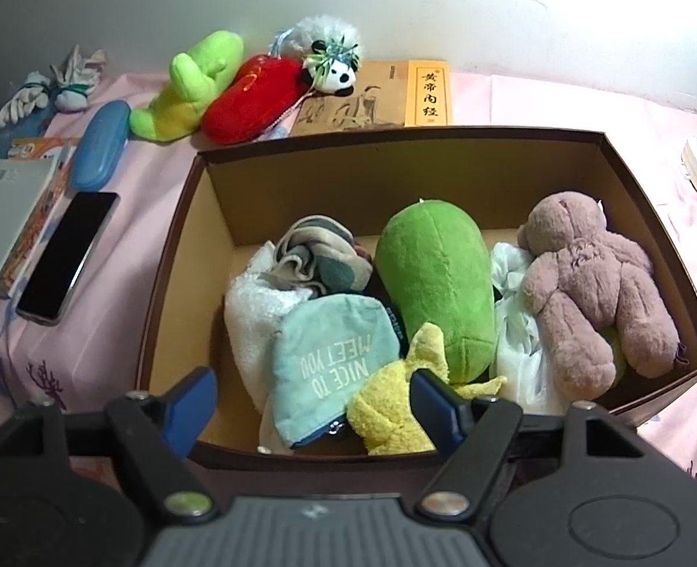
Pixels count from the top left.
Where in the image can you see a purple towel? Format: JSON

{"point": null}

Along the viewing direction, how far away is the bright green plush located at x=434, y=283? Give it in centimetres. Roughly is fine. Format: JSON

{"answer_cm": 28}

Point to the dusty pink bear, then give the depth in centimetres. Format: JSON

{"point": [593, 289], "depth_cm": 25}

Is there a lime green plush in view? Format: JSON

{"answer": true}

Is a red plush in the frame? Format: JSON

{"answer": true}

